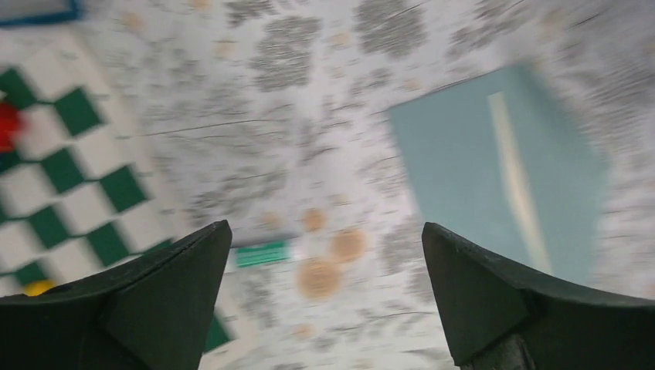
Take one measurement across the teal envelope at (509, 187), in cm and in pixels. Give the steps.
Real size ≈ 16.9 cm
Opposite edges: (423, 217), (600, 156)
Size in the image = √((600 − 423)² + (217 − 156)²) = 187 px
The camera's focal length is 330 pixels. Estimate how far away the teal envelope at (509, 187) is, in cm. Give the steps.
Distance = focal length × real size / size in the image = 330 × 16.9 / 187 = 29.8 cm
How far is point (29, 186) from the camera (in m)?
0.286
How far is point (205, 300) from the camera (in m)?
0.120
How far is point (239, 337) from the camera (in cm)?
30.7
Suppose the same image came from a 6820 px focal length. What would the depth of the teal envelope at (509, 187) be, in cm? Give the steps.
Distance = focal length × real size / size in the image = 6820 × 16.9 / 187 = 616.4 cm
